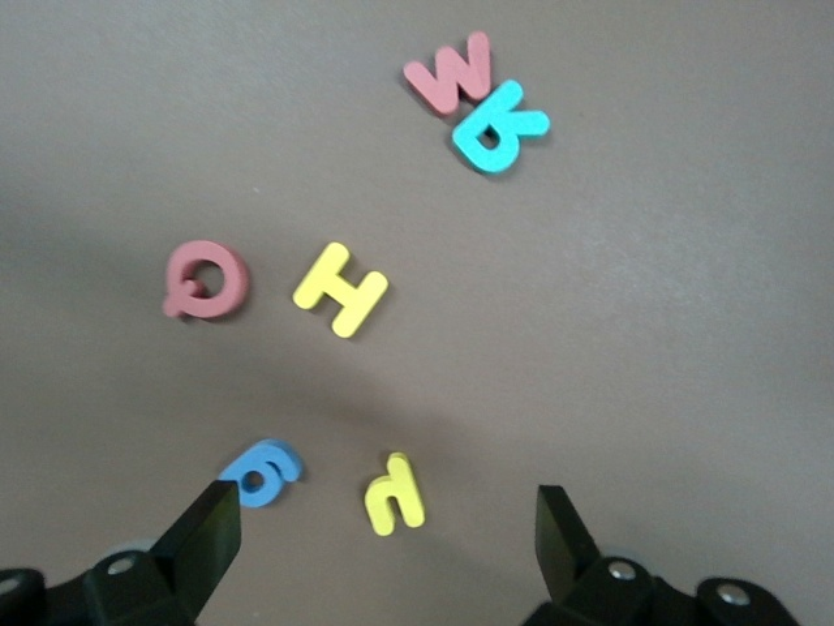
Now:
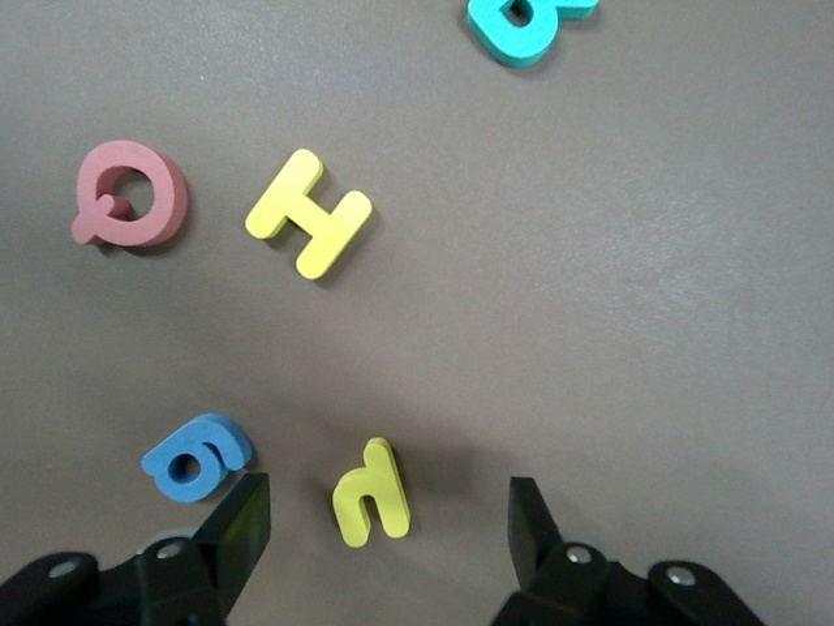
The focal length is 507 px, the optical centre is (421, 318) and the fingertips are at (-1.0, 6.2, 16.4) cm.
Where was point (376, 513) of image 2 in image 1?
[398, 509]
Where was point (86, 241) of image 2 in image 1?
[173, 315]
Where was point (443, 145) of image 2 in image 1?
[438, 233]
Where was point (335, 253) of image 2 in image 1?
[361, 318]
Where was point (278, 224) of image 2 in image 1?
[317, 298]
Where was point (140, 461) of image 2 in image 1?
[217, 477]
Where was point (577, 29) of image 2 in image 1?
[533, 146]
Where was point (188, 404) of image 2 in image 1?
[252, 433]
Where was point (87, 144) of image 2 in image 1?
[174, 242]
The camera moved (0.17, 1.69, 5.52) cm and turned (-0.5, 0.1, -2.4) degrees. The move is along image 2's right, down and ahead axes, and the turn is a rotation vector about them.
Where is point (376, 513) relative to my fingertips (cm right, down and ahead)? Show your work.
Match in image 1: (398, 509)
Lens distortion: small, but the parallax is too slight for a reliable depth
Depth by eye ≈ 17.5 cm
Right of the camera = (x − centre x) × depth ÷ focal length = (376 − 421) × 17.5 ÷ 507 = -1.6 cm
Down from the camera = (y − centre y) × depth ÷ focal length = (513 − 318) × 17.5 ÷ 507 = 6.7 cm
From the fingertips = (right, down, depth) − fingertips = (-1.6, 6.7, 17.5) − (-1.0, 6.2, 16.4) = (-0.6, 0.5, 1.1) cm
Would the fingertips close on that exact spot? maybe
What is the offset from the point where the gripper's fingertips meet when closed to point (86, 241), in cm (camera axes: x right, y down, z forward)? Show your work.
Match in image 1: (173, 315)
Lens distortion: small
With the camera's turn undone = (173, 315) rotated by (0.5, -0.1, 2.4) degrees = (172, 300)
Disparity in x = 172 − 86 = 86 px
Pixels from centre = 172 − 421 = -249 px
Depth = (focal length × move right − pixels from centre × move ahead) ÷ disparity = (507 × 0.17 − (-249) × 5.52) ÷ 86 = (86.19 − (-1374.48)) ÷ 86 = 1460.67 ÷ 86 = 17.0 cm
Right of the camera = (x − centre x) × depth ÷ focal length = (86 − 421) × 17.0 ÷ 507 = -11.2 cm
Down from the camera = (y − centre y) × depth ÷ focal length = (241 − 318) × 17.0 ÷ 507 = -2.6 cm
From the fingertips = (right, down, depth) − fingertips = (-11.2, -2.6, 17.0) − (-1.0, 6.2, 16.4) = (-10.2, -8.8, 0.6) cm
Would the fingertips close on that exact spot? no
